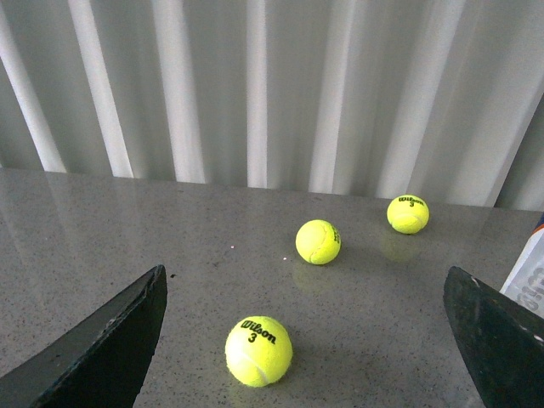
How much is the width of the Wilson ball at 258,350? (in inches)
Roughly 2.7 inches
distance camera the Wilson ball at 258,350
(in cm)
Roughly 32.1 centimeters
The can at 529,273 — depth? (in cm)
Roughly 30.6 centimeters
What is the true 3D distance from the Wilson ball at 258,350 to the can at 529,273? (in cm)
Roughly 25.9 centimeters
